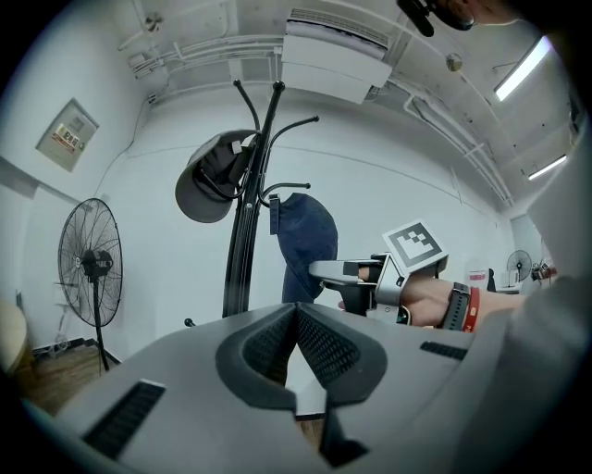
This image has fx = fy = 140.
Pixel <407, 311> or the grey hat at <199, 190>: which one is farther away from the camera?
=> grey hat at <199, 190>
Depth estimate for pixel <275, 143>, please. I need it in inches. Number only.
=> 42.2
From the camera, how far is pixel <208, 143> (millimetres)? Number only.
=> 205
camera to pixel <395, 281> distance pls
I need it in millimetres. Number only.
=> 140
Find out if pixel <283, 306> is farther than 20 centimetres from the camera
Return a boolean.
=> false
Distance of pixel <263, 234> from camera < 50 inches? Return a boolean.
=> true
